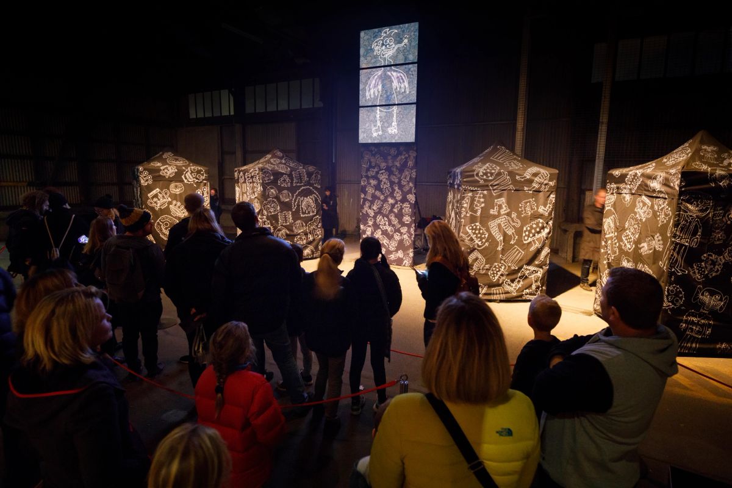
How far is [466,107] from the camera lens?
12.2 metres

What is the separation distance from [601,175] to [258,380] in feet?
32.9

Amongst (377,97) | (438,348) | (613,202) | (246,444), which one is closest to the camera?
(438,348)

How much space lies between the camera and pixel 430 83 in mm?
12703

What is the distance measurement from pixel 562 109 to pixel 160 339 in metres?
10.6

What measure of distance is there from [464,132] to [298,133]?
626cm

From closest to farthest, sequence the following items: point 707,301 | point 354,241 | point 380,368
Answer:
point 380,368 < point 707,301 < point 354,241

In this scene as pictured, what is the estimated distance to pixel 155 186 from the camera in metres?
9.20

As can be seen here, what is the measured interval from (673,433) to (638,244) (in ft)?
8.82

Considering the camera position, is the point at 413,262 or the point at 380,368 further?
the point at 413,262

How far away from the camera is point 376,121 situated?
11086 mm

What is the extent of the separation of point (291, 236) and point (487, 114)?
6.63 m

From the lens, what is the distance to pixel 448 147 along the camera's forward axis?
1261 centimetres

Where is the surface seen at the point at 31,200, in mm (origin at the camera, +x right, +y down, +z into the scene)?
(-4031, -525, 5020)

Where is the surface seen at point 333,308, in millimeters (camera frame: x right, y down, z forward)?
(-243, 493, 3162)

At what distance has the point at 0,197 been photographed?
13117 millimetres

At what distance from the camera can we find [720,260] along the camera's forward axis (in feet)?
15.4

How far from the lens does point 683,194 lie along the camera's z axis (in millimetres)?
4652

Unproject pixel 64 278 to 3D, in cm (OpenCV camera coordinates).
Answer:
(-168, 19, 232)

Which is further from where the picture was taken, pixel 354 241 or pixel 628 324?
pixel 354 241

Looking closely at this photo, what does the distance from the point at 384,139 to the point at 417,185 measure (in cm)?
251

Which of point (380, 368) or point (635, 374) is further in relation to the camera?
point (380, 368)

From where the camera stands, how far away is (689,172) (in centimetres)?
458
